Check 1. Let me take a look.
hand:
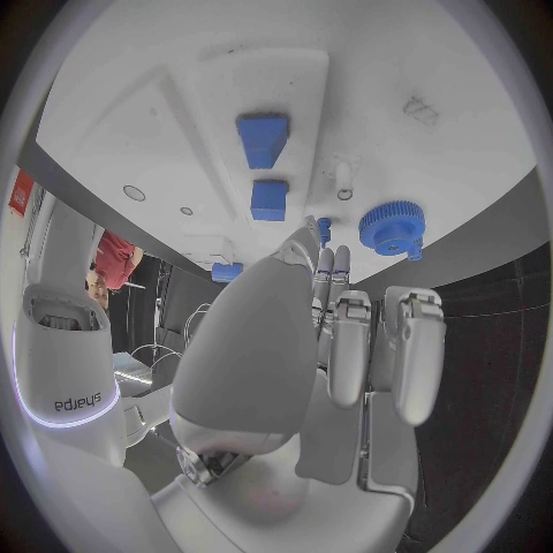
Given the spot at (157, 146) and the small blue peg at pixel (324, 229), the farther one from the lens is the small blue peg at pixel (324, 229).
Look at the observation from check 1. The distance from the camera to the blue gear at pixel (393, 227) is 4.1 inches.
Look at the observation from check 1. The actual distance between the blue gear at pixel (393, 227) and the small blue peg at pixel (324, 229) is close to 2.3 inches.
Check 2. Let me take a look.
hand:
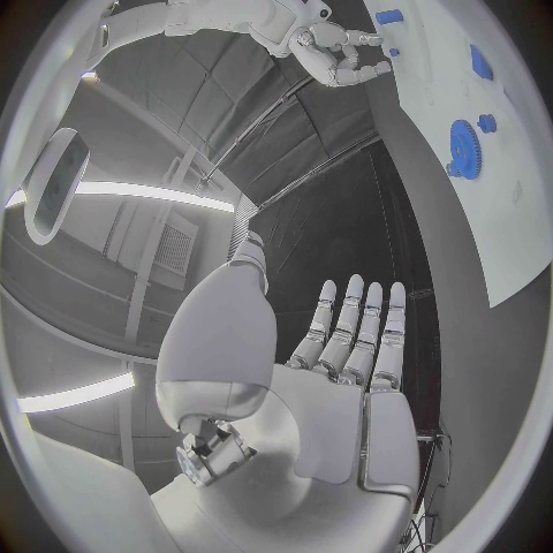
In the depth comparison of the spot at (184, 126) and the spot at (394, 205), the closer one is the spot at (394, 205).
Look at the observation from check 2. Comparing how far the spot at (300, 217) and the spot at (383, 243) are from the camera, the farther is the spot at (300, 217).
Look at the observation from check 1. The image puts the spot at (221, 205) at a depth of 4.8 inches.
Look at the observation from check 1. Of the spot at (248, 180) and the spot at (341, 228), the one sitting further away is the spot at (341, 228).
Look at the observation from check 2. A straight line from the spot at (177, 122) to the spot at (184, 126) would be 2.6 inches long.
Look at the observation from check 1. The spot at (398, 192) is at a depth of 3.5 inches.
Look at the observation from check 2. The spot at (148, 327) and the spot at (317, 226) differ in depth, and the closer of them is the spot at (317, 226).
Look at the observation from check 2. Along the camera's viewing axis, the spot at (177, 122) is 33.3 inches out.
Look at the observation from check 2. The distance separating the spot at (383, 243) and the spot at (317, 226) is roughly 17.2 inches.
